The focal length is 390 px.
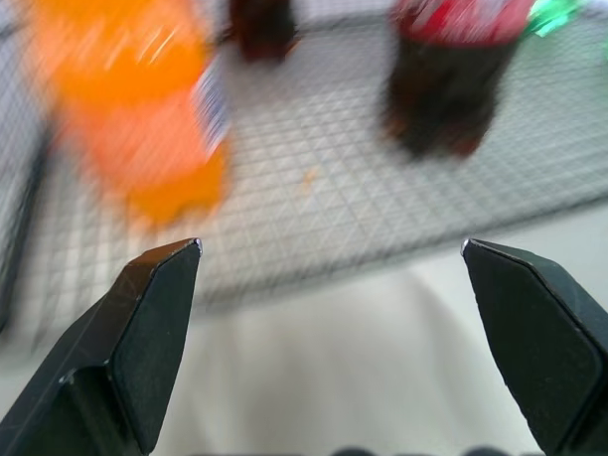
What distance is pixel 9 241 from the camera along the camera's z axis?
0.175 metres

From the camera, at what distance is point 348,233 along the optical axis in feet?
0.593

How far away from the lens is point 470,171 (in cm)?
21.2

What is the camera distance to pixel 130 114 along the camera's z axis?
0.146m

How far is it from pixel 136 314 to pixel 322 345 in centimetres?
8.9

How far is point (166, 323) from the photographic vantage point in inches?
3.10

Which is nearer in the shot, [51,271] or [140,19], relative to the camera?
[140,19]

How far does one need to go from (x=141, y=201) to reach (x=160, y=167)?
0.024m

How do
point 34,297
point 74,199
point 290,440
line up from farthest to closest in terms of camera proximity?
point 74,199
point 34,297
point 290,440

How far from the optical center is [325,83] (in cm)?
28.1

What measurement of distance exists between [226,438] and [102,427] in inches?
2.74

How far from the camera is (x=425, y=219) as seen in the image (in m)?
0.187

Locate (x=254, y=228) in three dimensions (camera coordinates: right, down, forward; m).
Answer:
(-0.023, 0.000, 0.184)

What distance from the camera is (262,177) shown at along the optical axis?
0.689 ft

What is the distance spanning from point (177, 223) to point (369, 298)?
9.7 cm

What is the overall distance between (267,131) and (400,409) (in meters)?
0.172

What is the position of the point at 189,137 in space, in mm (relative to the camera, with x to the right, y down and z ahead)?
(-47, -37, 161)

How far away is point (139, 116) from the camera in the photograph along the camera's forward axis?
5.79 inches

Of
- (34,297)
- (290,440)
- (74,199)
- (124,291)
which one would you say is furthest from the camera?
(74,199)

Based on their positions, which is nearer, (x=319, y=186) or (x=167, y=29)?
(x=167, y=29)

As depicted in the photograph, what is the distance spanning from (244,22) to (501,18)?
0.179m

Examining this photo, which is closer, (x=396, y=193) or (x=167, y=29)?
(x=167, y=29)

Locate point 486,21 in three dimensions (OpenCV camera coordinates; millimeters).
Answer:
(81, -92, 174)
